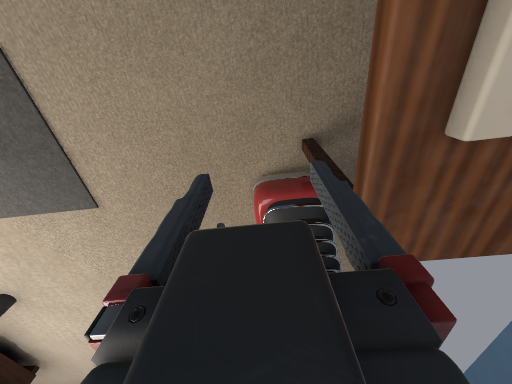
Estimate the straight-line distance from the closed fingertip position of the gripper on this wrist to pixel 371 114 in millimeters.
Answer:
268

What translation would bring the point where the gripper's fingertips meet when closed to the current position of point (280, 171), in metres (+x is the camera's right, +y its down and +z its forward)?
(0.143, -0.110, 1.052)

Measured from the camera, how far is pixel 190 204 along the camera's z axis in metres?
0.127

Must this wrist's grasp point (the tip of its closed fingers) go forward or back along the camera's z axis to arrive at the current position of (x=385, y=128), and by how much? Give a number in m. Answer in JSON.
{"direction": "forward", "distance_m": 0.160}

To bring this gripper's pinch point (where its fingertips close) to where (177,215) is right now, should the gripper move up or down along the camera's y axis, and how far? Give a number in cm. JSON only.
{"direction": "down", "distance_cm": 2.6}

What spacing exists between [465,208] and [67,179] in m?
1.763

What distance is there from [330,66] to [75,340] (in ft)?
11.392

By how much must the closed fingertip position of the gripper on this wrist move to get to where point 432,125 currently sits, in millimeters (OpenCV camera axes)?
(277, -93, 157)

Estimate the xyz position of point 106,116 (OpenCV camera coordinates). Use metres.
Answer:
(-0.778, -0.393, 1.067)

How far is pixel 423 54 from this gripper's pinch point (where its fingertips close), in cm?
30.4

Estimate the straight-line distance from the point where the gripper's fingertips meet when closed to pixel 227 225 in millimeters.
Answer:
1301

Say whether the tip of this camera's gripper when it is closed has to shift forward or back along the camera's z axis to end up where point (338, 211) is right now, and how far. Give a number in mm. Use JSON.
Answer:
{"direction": "back", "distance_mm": 63}

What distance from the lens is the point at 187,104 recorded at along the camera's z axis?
1.036 metres

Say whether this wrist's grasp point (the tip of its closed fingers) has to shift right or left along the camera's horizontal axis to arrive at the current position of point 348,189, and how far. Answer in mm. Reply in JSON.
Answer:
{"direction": "right", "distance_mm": 50}

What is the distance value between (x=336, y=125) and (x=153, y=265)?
45.96 inches

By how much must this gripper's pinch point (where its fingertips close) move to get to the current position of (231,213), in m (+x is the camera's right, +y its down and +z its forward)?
(-0.168, 0.157, 1.209)

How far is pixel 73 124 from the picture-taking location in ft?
3.570

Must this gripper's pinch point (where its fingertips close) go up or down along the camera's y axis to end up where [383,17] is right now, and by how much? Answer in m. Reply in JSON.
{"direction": "up", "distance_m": 0.220}

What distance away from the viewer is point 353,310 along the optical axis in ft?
0.168

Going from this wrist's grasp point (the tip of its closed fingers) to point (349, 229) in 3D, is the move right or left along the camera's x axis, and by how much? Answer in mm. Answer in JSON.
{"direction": "right", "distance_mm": 39}
